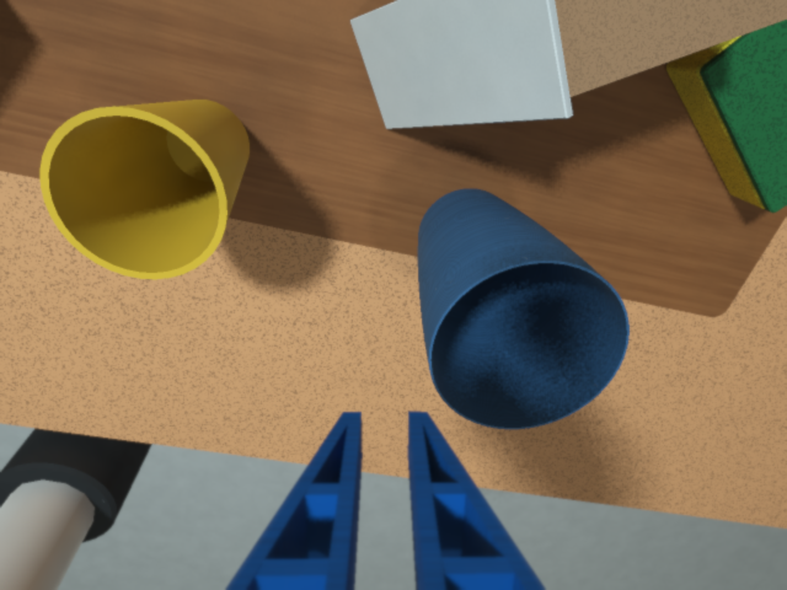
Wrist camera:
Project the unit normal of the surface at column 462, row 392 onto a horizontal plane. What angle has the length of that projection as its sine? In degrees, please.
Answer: 88 deg
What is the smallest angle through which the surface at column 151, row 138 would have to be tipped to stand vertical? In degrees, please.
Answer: 6 deg
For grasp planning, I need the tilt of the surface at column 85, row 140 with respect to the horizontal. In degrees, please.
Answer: 84 deg
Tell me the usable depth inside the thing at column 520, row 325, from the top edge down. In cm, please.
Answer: 12.9 cm
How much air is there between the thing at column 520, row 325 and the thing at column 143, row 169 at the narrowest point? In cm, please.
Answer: 8.9 cm
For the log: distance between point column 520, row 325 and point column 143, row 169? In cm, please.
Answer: 21.5 cm
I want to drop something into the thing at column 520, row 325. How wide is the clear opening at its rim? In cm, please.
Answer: 8.1 cm
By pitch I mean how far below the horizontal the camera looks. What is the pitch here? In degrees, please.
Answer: 62 deg
